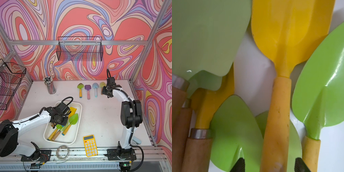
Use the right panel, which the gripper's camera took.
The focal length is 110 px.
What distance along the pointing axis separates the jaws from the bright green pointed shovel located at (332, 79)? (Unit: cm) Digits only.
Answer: 4
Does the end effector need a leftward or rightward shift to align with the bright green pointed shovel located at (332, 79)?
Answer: right
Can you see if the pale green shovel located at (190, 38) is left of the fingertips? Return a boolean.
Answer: True
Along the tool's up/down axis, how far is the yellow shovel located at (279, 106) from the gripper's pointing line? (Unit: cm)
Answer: 4 up
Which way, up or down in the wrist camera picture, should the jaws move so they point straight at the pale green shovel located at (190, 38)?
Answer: up
